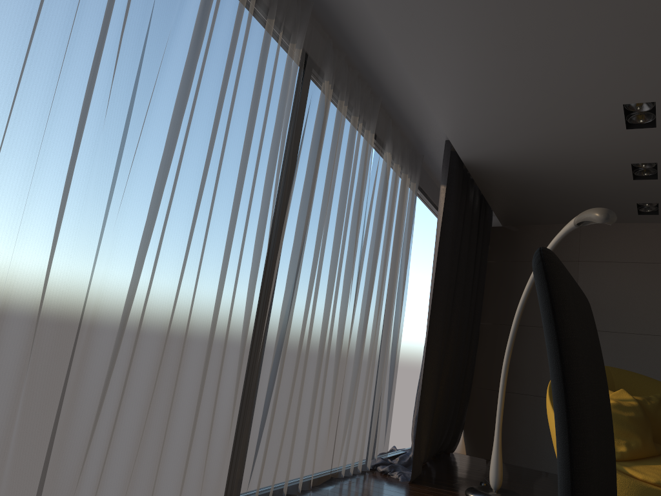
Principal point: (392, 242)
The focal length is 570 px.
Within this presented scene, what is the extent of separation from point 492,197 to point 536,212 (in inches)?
23.7

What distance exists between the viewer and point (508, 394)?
19.3 feet

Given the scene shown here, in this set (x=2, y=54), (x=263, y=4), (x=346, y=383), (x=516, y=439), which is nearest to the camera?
(x=2, y=54)

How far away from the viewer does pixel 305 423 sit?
3359 millimetres

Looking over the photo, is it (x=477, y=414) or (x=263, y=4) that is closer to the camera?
(x=263, y=4)

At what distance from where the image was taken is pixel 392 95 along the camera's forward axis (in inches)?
161

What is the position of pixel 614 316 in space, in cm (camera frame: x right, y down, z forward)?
(217, 73, 555)

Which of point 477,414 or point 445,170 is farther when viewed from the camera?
point 477,414

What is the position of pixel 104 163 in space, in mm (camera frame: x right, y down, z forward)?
(-996, -273, 1959)

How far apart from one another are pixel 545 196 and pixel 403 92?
1907 mm

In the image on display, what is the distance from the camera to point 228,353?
2669 mm

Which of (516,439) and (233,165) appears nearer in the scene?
(233,165)

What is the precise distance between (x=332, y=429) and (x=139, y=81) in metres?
2.52

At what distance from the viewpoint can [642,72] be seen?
3073mm

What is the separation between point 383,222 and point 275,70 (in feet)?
5.94

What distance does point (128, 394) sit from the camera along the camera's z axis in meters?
2.13

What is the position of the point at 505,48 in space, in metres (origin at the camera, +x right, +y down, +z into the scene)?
(0.60, -1.03, 3.01)

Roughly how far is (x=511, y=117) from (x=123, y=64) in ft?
8.17

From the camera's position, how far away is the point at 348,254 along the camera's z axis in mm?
3814

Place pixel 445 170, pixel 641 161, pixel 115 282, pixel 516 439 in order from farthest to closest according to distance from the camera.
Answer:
pixel 516 439, pixel 445 170, pixel 641 161, pixel 115 282

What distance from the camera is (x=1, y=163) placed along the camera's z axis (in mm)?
1657

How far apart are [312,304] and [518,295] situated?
10.7 feet

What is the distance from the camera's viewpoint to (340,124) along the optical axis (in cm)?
357
